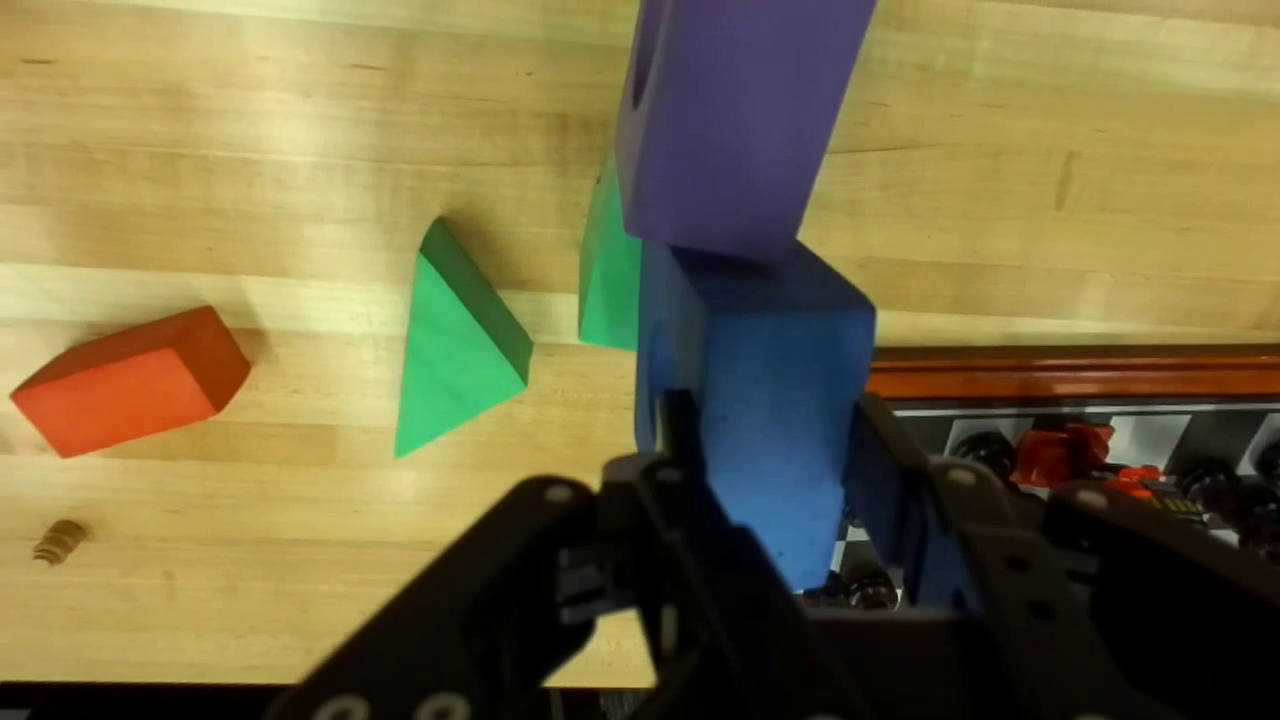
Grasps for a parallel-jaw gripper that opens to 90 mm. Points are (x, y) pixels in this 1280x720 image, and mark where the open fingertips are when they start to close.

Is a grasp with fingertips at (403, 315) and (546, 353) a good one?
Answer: Yes

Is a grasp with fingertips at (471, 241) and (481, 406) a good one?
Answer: No

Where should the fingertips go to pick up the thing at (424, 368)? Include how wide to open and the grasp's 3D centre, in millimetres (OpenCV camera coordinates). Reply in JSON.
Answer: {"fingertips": [[393, 323], [557, 352]], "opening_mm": 72, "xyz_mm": [-73, -10, 328]}

